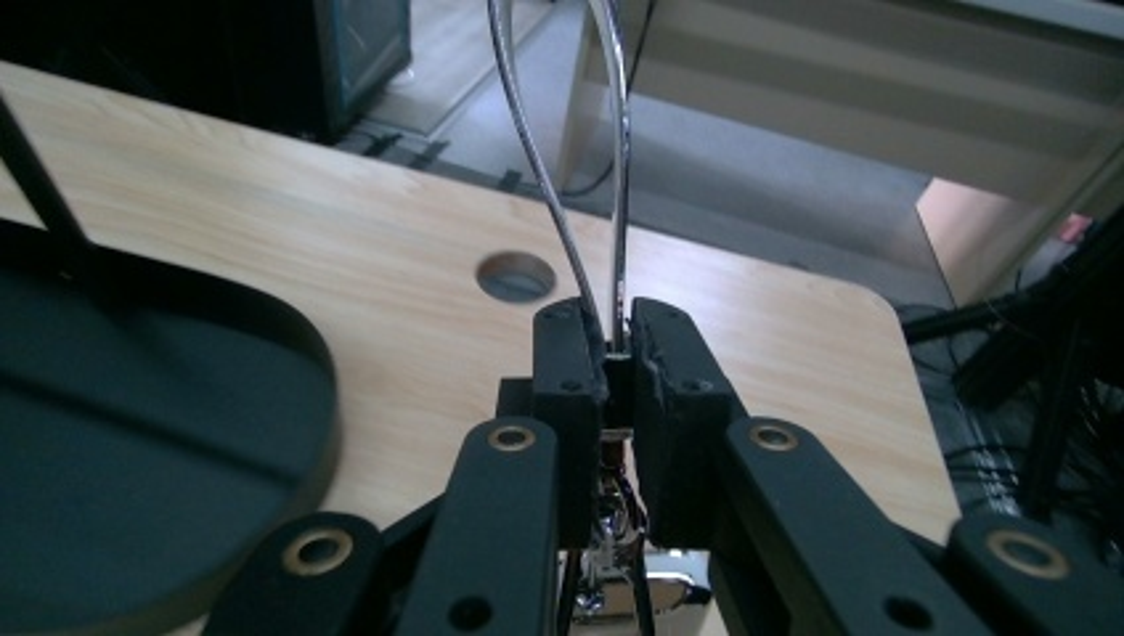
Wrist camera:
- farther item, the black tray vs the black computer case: The black computer case.
